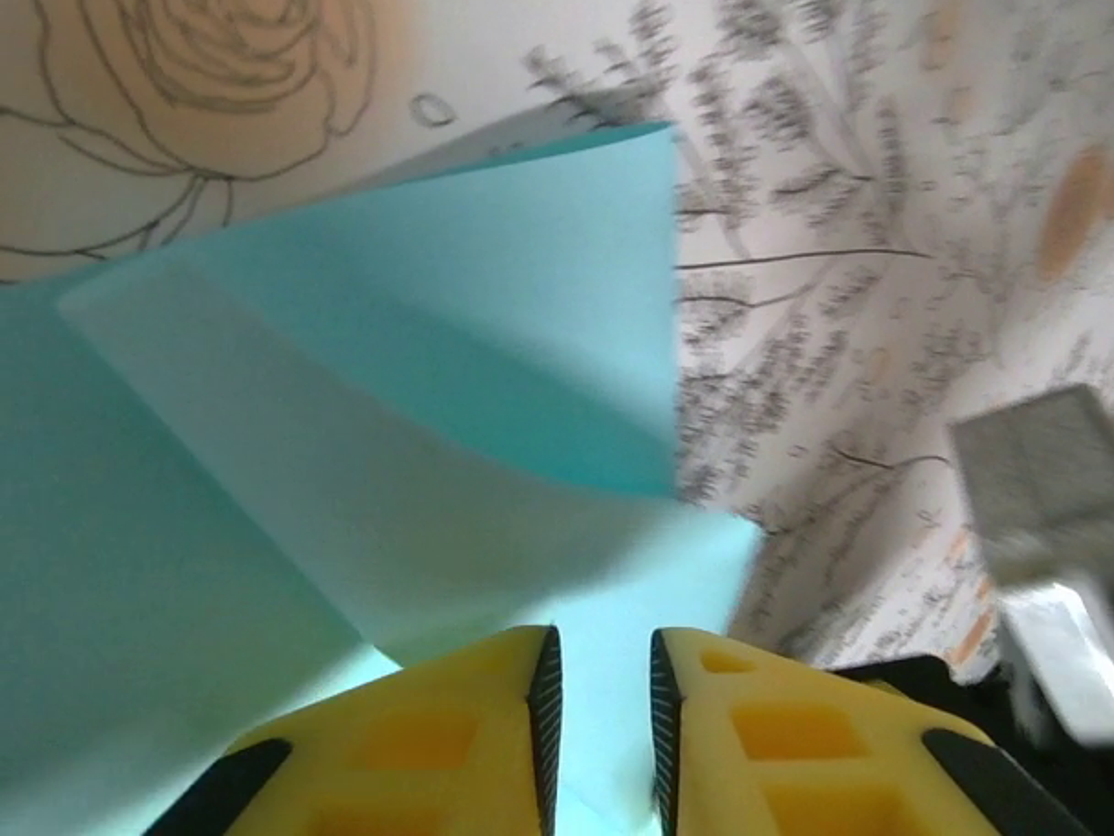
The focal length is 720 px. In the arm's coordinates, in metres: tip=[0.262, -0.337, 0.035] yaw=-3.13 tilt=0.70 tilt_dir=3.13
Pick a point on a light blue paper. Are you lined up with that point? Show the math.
Light blue paper: pixel (422, 373)
Where the gripper would land, going straight down: (519, 581)
Error right in the picture: about -0.011 m
Error up in the picture: about 0.037 m
Picture right, in the arm's axes = (cos(yaw), sin(yaw)) = (cos(-3.13), sin(-3.13)) = (-1.000, -0.012)
Picture up, in the arm's axes = (-sin(yaw), cos(yaw)) = (0.012, -1.000)
Move = error right * picture right + error up * picture up = -0.011 * (-1.000, -0.012) + 0.037 * (0.012, -1.000) = (0.011, -0.037) m
New position = tip + move = (0.262, -0.337) + (0.011, -0.037) = (0.273, -0.374) m
Distance to move = sqrt(0.011^2 + (-0.037)^2) = 0.039 m
Lined up (within 0.02 m)? 0.039 >= 0.02, so no
